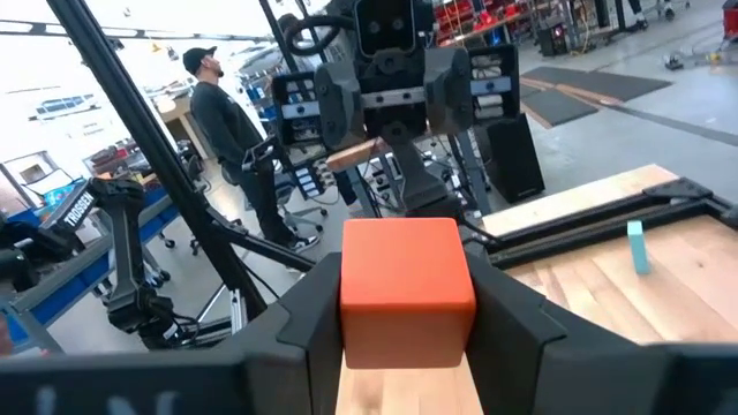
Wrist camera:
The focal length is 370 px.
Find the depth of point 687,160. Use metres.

The camera is 2.09 m from point 687,160.

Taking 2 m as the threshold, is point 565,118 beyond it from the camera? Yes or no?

Yes.

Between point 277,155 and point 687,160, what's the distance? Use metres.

Somewhere around 2.29 m.

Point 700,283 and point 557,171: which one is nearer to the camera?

The nearer one is point 700,283.

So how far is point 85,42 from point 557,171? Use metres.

About 2.68 m, straight-line.

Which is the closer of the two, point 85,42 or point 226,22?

Point 85,42, I think.

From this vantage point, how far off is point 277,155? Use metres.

Roughly 1.96 m from the viewpoint.

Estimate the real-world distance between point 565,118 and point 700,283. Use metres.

3.30 m

